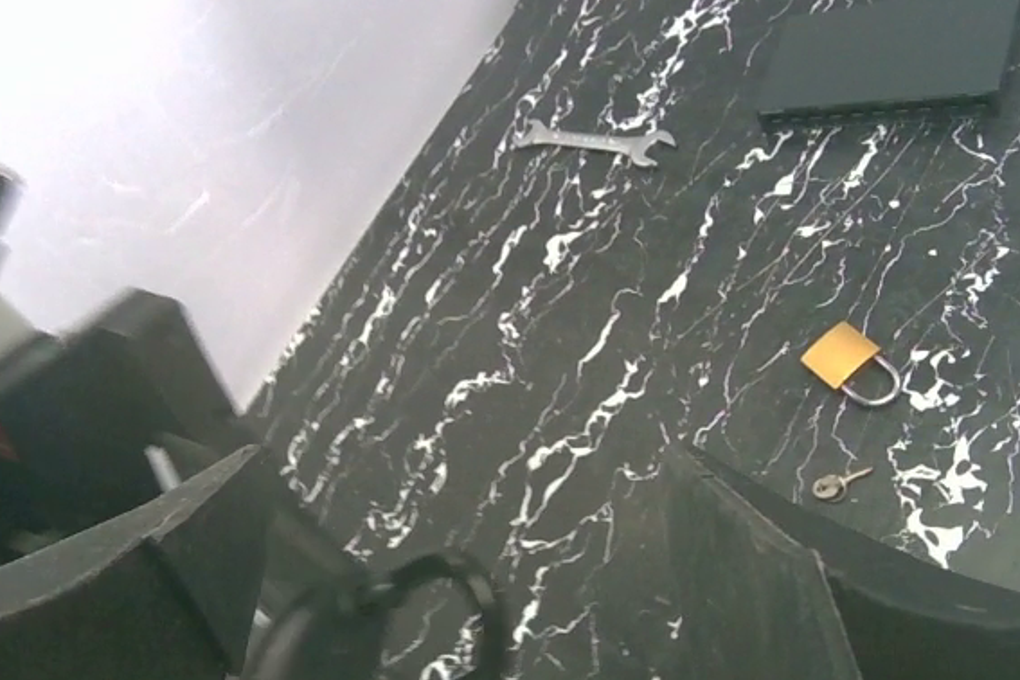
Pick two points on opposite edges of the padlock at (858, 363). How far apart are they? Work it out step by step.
True size ≈ 3.5 cm
Edge pixels: (839, 389), (874, 343)
Apparent size = sqrt((874 - 839)^2 + (389 - 343)^2) = 58 px
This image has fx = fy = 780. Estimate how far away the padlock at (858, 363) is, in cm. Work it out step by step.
Depth = focal length * true size / apparent size = 780 * 3.5 / 58 = 47.1 cm
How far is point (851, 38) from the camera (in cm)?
58.4
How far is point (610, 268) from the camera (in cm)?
62.5
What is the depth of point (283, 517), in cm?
24.3
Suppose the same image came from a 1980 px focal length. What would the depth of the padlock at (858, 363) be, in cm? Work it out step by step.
Depth = focal length * true size / apparent size = 1980 * 3.5 / 58 = 119.5 cm
